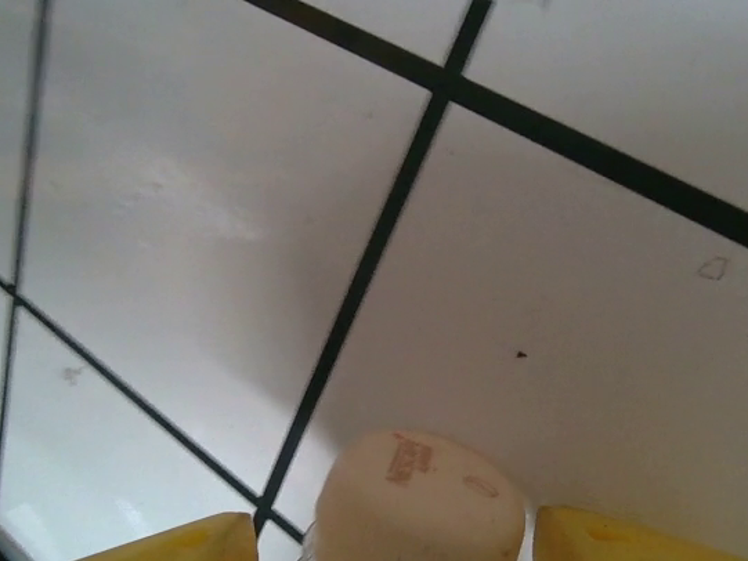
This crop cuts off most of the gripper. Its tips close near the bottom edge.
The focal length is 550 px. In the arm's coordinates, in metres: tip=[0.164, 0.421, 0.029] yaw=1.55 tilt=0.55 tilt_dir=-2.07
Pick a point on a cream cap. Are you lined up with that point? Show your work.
Cream cap: pixel (415, 532)
Going straight down, the gripper lands at: (393, 538)
Error right in the image ~ 0.010 m
Error up in the image ~ 0.010 m
Image right, in the arm's axes = (cos(yaw), sin(yaw)) = (cos(1.55), sin(1.55)) = (0.021, 1.000)
Image up, in the arm's axes = (-sin(yaw), cos(yaw)) = (-1.000, 0.021)
Move = error right * image right + error up * image up = 0.010 * (0.021, 1.000) + 0.010 * (-1.000, 0.021) = (-0.010, 0.010) m
Target = tip + move = (0.164, 0.421) + (-0.010, 0.010) = (0.154, 0.431) m
Length of the move = sqrt((-0.010)**2 + 0.010**2) = 0.014 m
Lined up (within 0.02 m)? 0.014 < 0.02, so yes
